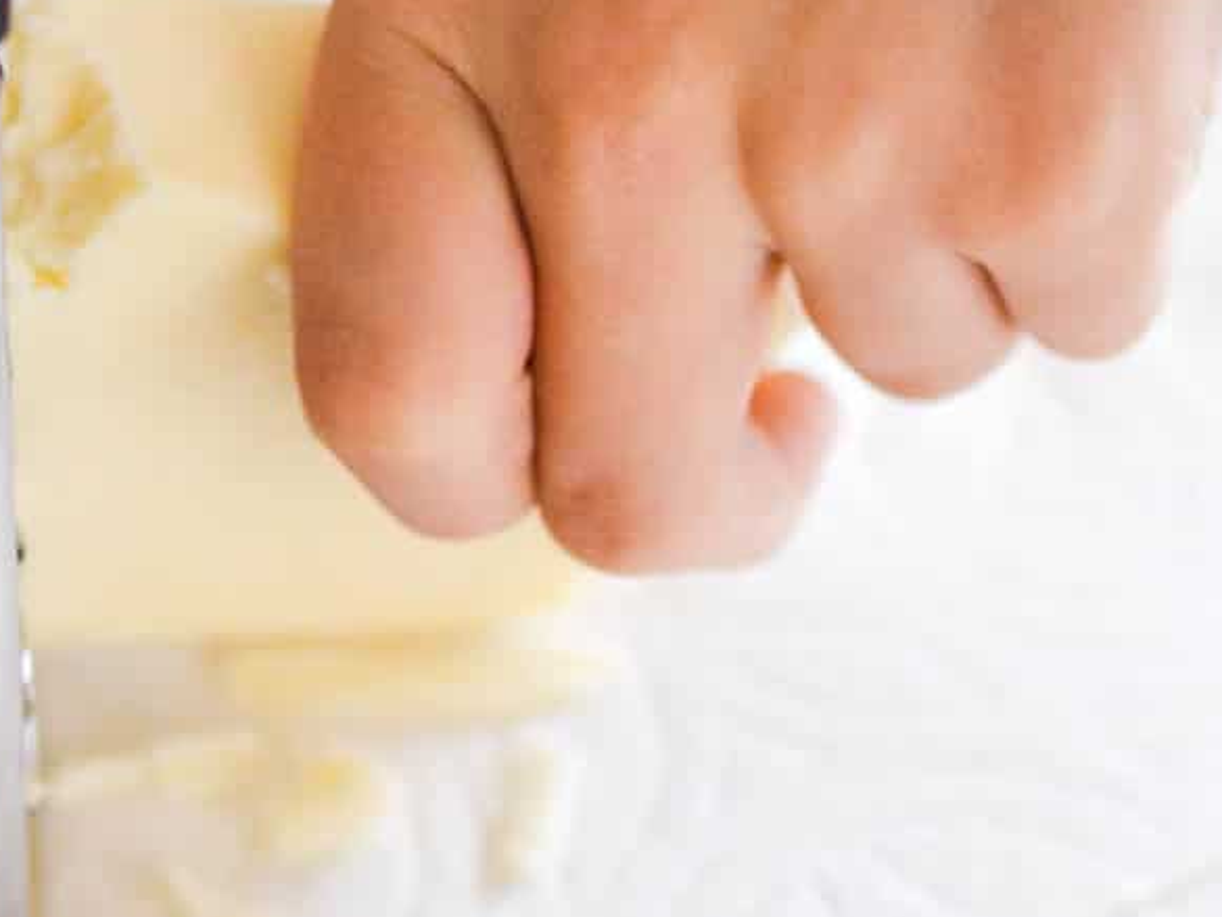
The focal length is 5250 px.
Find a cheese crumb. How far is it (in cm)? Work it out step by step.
Pixel: (414, 679)
Edge pixels: (224, 684), (611, 673)
Size in pixels = sqrt((611 - 224)**2 + (684 - 673)**2) = 387 px
Real size ~ 3.5 cm
Distance = focal length * real size / size in pixels = 5250 * 3.5 / 387 = 47.5 cm
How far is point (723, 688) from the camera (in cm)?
47.0
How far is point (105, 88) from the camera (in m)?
0.429
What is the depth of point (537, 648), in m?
0.468
